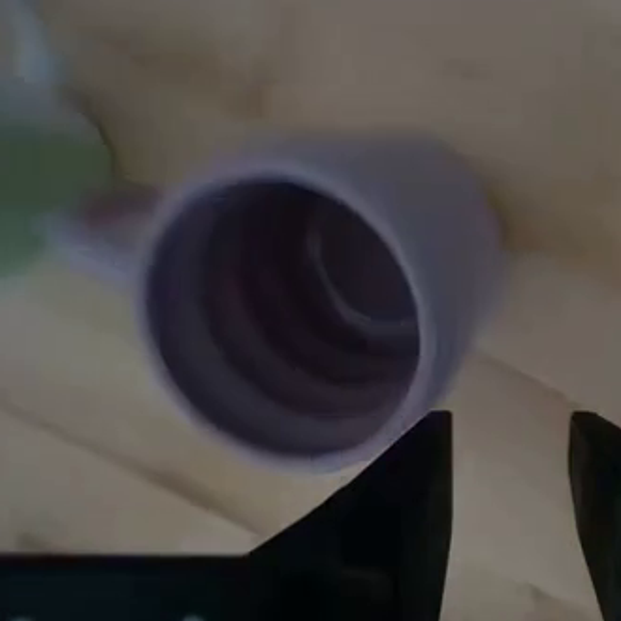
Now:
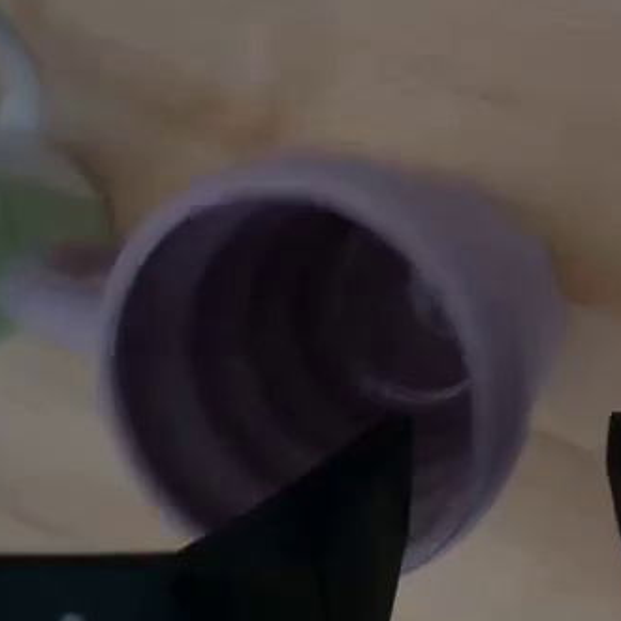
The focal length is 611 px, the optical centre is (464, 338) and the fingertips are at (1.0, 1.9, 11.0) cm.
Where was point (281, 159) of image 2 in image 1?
[273, 136]
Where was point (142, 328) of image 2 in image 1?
[166, 281]
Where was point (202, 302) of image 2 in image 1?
[217, 258]
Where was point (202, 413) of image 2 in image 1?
[219, 346]
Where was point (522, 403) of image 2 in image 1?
[462, 344]
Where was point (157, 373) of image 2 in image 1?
[186, 316]
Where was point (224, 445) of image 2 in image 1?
[237, 371]
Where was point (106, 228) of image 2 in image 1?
[110, 168]
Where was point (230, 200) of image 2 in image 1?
[235, 183]
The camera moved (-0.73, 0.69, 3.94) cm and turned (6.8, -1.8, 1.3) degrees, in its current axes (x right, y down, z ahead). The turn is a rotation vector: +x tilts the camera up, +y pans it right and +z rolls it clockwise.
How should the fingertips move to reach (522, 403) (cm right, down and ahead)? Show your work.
Same point in image 1: (462, 344)
Lens distortion: small
Corrected for the turn = (462, 344) rotated by (-6.8, 1.8, -1.3) degrees = (482, 417)
Disparity in x = 482 - 522 = -40 px
Pixels from centre = 482 - 464 = 18 px
Depth = (focal length * move right - pixels from centre * move ahead) / disparity = (611 * (-0.73) - 18 * 3.94) / (-40) = (-446.03 - 70.92) / (-40) = -516.95 / (-40) = 12.9 cm
Right of the camera = (x - centre x) * depth / focal length = (522 - 464) * 12.9 / 611 = 1.2 cm
Down from the camera = (y - centre y) * depth / focal length = (403 - 338) * 12.9 / 611 = 1.4 cm
From the fingertips = (right, down, depth) - fingertips = (1.2, 1.4, 12.9) - (1.0, 1.9, 11.0) = (0.2, -0.5, 1.9) cm
Between the fingers? no
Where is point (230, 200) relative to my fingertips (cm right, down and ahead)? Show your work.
Same point in image 1: (235, 183)
Lens distortion: small
Corrected for the turn = (235, 183) rotated by (-6.8, 1.8, -1.3) degrees = (259, 264)
Disparity in y = 264 - 200 = 64 px
Pixels from centre = 264 - 338 = -74 px
Depth = (focal length * move down - pixels from centre * move ahead) / disparity = (611 * 0.69 - (-74) * 3.94) / 64 = (421.59 - (-291.56)) / 64 = 713.15 / 64 = 11.1 cm
Right of the camera = (x - centre x) * depth / focal length = (230 - 464) * 11.1 / 611 = -4.3 cm
Down from the camera = (y - centre y) * depth / focal length = (200 - 338) * 11.1 / 611 = -2.5 cm
From the fingertips = (right, down, depth) - fingertips = (-4.3, -2.5, 11.1) - (1.0, 1.9, 11.0) = (-5.3, -4.4, 0.1) cm
Between the fingers? no
